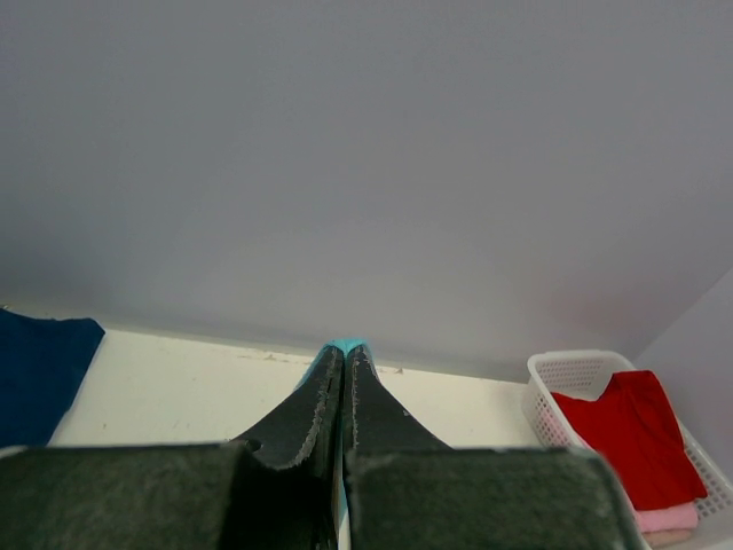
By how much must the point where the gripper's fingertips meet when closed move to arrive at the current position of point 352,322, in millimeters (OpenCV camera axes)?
(-28, 49, 605)

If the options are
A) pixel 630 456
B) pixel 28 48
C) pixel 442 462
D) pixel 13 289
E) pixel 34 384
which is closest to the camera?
pixel 442 462

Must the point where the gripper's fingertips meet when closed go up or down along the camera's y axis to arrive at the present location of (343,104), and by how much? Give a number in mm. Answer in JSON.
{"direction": "up", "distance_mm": 223}

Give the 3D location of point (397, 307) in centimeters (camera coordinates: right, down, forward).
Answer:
(4.0, 4.8, 74.2)

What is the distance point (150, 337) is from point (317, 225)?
32.8 cm

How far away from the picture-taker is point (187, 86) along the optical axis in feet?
1.572

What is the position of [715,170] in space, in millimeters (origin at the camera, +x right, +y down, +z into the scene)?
(488, -155, 630)

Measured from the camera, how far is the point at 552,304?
0.780m

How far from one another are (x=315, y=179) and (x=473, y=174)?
0.681ft

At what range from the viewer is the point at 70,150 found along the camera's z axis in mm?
512

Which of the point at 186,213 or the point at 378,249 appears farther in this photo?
the point at 378,249

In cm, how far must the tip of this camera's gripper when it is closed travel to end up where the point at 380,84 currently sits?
42.7

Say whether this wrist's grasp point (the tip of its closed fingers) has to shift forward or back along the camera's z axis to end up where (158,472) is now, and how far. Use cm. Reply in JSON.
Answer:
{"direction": "back", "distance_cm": 11.6}

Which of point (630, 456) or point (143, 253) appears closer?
point (143, 253)

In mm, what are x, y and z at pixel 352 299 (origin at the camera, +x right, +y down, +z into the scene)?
(-35, 34, 718)

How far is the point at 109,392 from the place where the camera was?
608 mm

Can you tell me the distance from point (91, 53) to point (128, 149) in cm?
10.4

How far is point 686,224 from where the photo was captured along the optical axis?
69.4 centimetres

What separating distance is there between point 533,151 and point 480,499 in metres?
0.609

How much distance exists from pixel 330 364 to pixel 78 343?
24.84 inches

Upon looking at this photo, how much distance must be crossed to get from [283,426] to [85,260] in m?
0.656

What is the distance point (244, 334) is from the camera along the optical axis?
2.438 feet

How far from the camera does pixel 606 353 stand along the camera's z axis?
874 mm

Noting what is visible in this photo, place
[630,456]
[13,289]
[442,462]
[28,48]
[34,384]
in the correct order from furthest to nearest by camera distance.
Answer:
1. [630,456]
2. [13,289]
3. [34,384]
4. [28,48]
5. [442,462]

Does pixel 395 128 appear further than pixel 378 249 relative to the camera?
No

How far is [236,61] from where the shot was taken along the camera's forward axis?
46.8 cm

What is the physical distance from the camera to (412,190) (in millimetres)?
597
